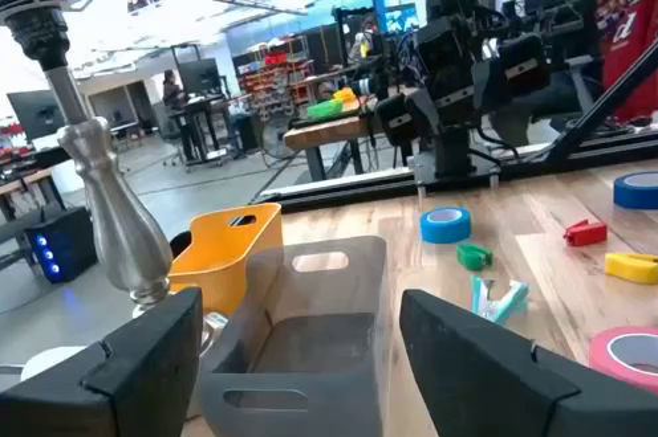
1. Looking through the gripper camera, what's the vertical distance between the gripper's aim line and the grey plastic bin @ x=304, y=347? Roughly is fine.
Offset is 18 centimeters down.
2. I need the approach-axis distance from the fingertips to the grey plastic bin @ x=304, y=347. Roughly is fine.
Looks like 26 centimeters.
